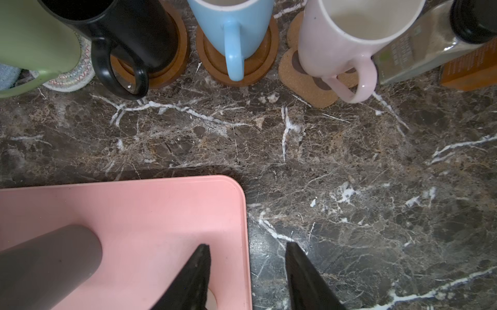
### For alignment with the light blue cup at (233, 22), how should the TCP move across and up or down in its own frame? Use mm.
left by 9 millimetres; up by 113 millimetres

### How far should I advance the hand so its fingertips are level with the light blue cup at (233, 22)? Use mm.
105 millimetres

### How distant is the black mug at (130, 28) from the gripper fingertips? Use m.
0.202 metres

